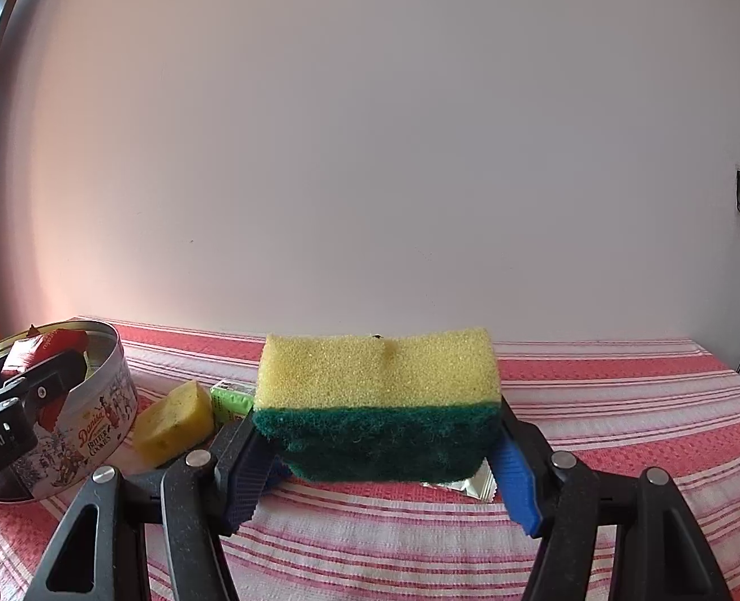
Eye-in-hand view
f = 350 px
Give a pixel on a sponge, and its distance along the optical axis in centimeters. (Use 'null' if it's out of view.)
x=378, y=394, 9cm

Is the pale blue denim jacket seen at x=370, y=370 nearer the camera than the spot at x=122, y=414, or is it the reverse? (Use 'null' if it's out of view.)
null

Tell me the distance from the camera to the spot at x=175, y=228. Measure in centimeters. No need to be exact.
46cm

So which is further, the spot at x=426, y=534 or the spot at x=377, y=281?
The spot at x=377, y=281

